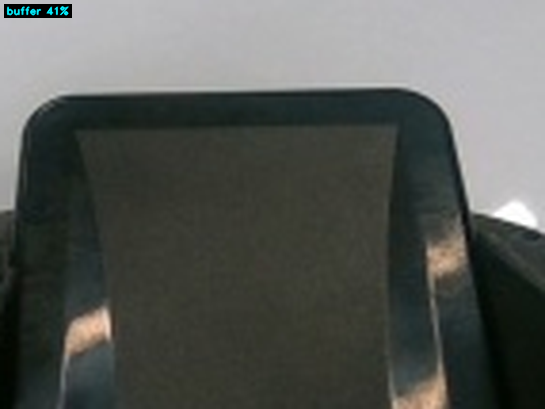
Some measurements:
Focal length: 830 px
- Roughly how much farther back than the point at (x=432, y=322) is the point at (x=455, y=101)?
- about 5.9 cm
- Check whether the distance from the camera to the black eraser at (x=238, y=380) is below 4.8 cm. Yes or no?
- no
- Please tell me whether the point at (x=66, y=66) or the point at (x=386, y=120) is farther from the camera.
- the point at (x=66, y=66)
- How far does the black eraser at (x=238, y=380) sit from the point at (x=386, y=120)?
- about 3.8 cm
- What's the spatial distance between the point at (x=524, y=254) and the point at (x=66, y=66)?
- about 8.5 cm
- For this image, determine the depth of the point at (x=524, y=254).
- about 9.3 cm
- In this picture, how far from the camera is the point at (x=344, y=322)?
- about 8.8 cm
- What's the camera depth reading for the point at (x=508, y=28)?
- about 15.9 cm
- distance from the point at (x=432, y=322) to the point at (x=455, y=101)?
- about 6.7 cm
